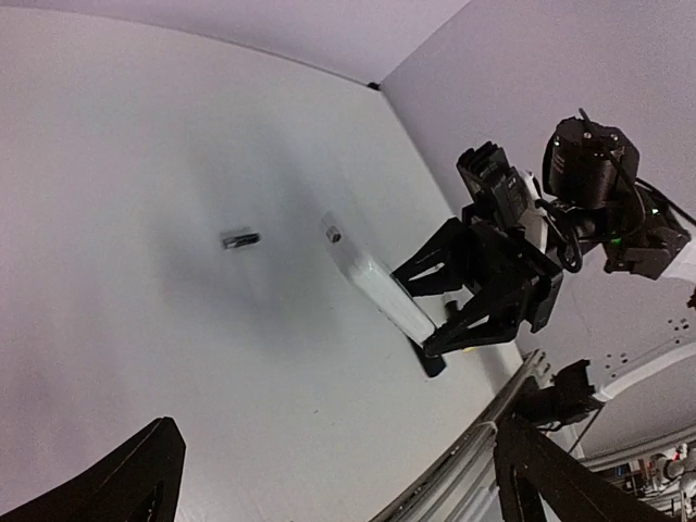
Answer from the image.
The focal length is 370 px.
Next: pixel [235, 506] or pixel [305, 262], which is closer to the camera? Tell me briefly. Pixel [235, 506] is the nearer one.
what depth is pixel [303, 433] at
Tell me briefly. I'd say 31.4 centimetres.
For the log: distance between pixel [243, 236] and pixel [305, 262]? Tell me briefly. Around 8.2 centimetres.
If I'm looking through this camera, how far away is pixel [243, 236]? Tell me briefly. Somewhere near 37.3 centimetres.
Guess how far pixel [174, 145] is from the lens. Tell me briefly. Close to 37.7 centimetres.
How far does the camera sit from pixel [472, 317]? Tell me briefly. Roughly 22.7 centimetres.
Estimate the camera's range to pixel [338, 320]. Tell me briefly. Somewhere near 41.3 centimetres.
